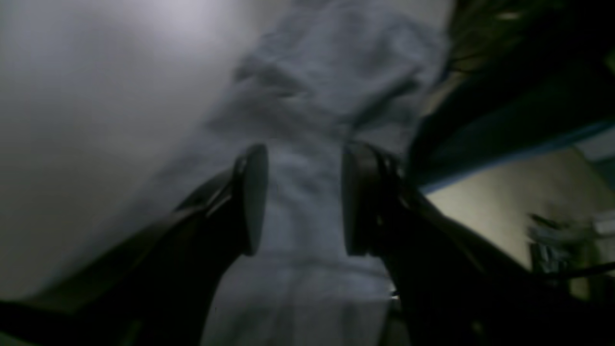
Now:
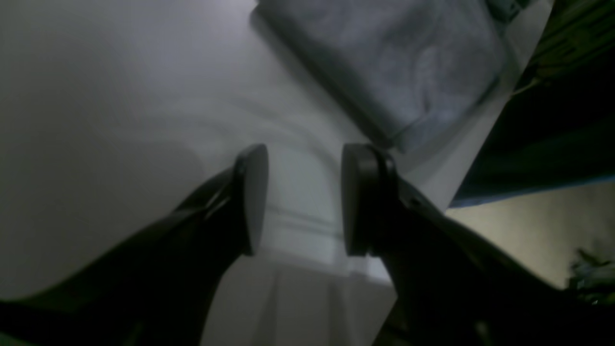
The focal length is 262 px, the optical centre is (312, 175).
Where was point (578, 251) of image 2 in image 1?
[532, 215]
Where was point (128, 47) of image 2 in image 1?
[9, 110]
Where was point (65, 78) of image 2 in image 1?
out of view
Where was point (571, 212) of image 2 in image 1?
[519, 181]
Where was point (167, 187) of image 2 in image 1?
[73, 251]
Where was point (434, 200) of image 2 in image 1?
hidden
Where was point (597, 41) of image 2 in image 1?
[504, 28]
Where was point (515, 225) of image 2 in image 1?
[473, 202]
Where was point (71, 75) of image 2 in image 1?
out of view
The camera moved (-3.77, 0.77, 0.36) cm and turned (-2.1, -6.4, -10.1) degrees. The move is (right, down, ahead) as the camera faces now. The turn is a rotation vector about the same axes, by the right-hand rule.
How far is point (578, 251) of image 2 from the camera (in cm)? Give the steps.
In image 1: (532, 215)
Lens distortion: small
With the camera's turn undone = (532, 215) rotated by (2.1, 6.4, 10.1) degrees = (574, 253)
Parallax in x = 574 - 578 = -4 px, too small to triangulate
Depth ≈ 137.0 cm
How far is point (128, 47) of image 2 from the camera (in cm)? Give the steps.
In image 1: (9, 110)
Lens distortion: too large to triangulate
Depth ≈ 17.5 cm
